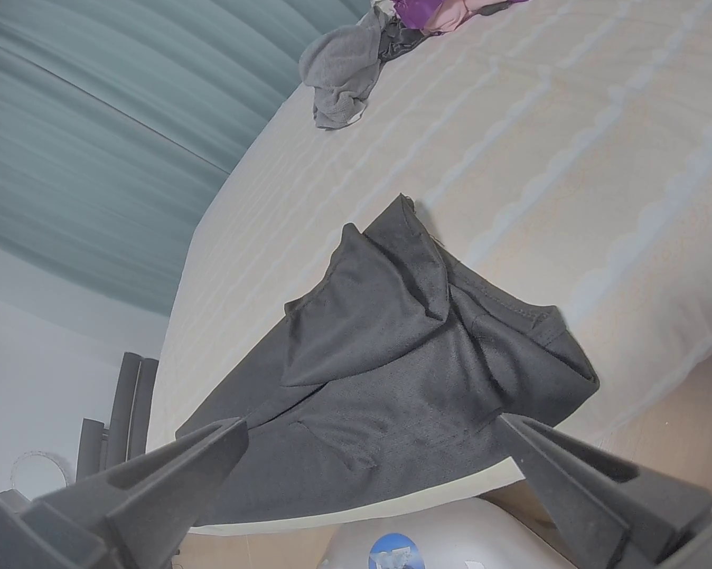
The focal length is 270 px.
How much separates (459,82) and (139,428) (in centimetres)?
257.6

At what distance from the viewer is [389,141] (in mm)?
321

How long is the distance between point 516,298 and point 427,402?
84 mm

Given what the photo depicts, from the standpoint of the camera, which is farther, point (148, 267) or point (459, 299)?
point (148, 267)

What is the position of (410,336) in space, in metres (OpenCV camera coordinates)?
(0.036, 0.035, 0.178)

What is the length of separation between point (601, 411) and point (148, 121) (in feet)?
6.59

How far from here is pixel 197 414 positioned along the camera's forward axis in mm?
413

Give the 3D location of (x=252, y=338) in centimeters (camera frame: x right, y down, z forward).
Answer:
(-15.1, 7.8, 38.3)

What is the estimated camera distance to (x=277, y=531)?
0.26m

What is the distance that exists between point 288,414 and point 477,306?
198mm

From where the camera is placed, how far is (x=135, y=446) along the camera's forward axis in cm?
149.1

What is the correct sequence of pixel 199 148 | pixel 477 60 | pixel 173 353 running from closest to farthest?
1. pixel 477 60
2. pixel 173 353
3. pixel 199 148

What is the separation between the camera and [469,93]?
24.9cm

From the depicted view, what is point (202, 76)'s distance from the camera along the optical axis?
1150 mm

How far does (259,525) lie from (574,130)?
0.51 m

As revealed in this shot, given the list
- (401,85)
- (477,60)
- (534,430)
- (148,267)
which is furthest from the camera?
(148,267)

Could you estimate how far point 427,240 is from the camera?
20.3cm

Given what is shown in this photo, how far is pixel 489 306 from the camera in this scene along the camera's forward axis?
0.518ft

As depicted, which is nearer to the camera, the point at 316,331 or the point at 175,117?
the point at 316,331

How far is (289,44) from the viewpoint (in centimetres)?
114.9

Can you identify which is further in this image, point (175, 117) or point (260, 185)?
point (175, 117)

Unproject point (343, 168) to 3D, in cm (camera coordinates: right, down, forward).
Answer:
(-1.9, -16.7, 37.8)

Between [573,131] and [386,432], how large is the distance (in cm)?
25.7
